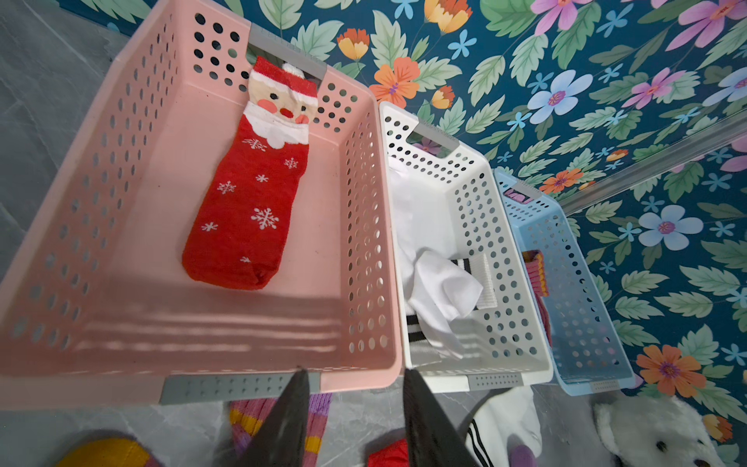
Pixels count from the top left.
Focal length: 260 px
End to end, the red Santa sock spans about 221 millimeters.
The blue basket at pixel (x=592, y=365) is at a depth of 416 millimeters.
Comparing the pink basket at pixel (x=105, y=308) and the red Santa sock, the more distant object is the red Santa sock.
